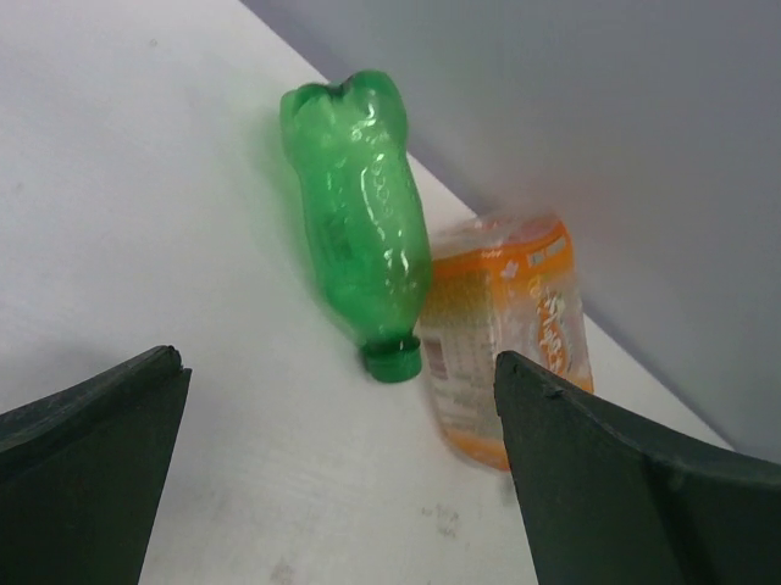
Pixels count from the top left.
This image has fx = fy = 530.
Query: Suppose a check flags an error unless the orange-labelled bottle at (502, 330) sits left of the gripper from the camera's view. Would the check pass?
Result: no
Query: Would pulling the green bottle at (364, 229) toward the orange-labelled bottle at (502, 330) mean dragging it to the right in the image?
Result: yes
Query: Scanning this photo from top to bottom, which do you reach first, the orange-labelled bottle at (502, 330) or the green bottle at (364, 229)?
Result: the green bottle
Query: If the photo were a map with north at the top, would the green bottle at (364, 229) be north of the orange-labelled bottle at (502, 330)?
Result: yes
